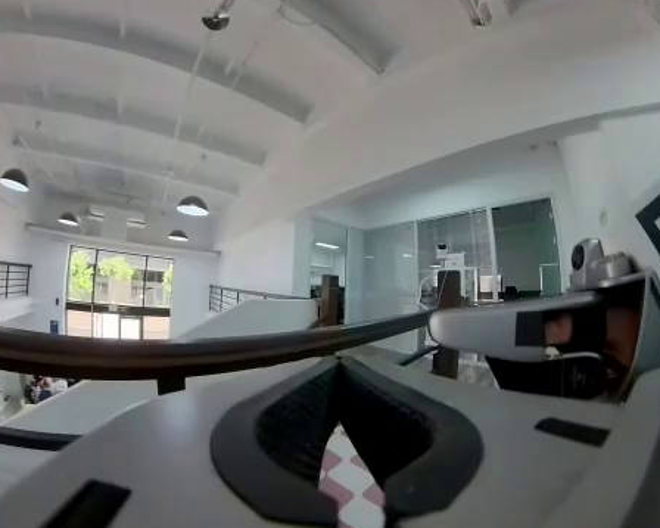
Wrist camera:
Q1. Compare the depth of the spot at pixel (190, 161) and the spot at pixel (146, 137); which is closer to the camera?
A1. the spot at pixel (146, 137)

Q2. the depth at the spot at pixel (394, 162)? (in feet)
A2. 6.3ft

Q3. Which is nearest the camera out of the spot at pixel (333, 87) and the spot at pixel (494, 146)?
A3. the spot at pixel (494, 146)

